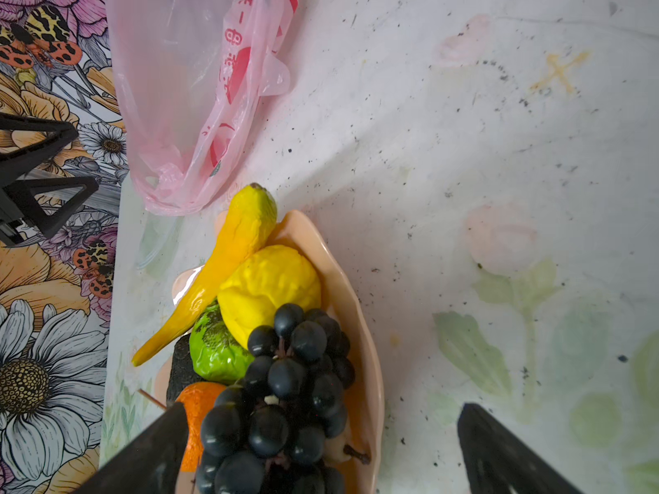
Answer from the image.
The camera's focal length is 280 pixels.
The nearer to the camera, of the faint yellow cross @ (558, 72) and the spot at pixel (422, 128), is the faint yellow cross @ (558, 72).
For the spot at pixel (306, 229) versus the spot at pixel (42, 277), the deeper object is the spot at pixel (42, 277).
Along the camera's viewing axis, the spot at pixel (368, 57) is 10.0 inches out.
